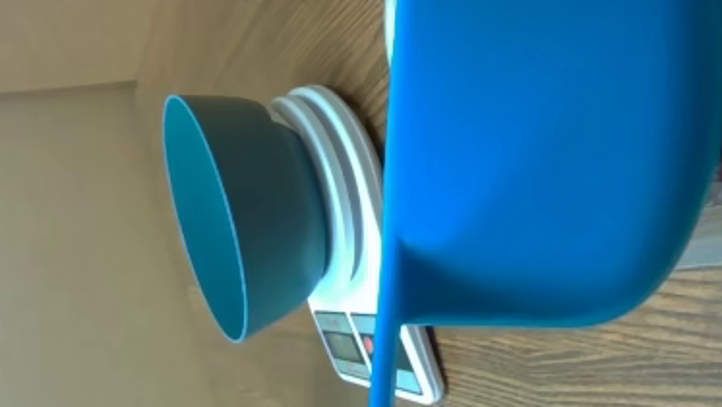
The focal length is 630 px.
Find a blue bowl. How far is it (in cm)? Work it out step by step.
Pixel: (246, 194)
Edges: (219, 97), (279, 316)
Span in the image = sqrt((279 - 219)^2 + (316 - 97)^2) = 227 px
Physical span ≈ 13.6 cm
Depth = focal length * physical span / span in the image = 630 * 13.6 / 227 = 37.7 cm
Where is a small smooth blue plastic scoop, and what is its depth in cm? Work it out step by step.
Pixel: (560, 68)
Edges: (383, 215), (689, 236)
Span in the image = sqrt((689 - 383)^2 + (236 - 215)^2) = 307 px
Physical span ≈ 4.1 cm
Depth = focal length * physical span / span in the image = 630 * 4.1 / 307 = 8.4 cm
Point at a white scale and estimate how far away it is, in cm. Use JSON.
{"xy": [310, 109], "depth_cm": 39.5}
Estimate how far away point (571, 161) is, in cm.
8.0
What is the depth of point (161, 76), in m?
0.88
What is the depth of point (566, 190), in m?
0.08
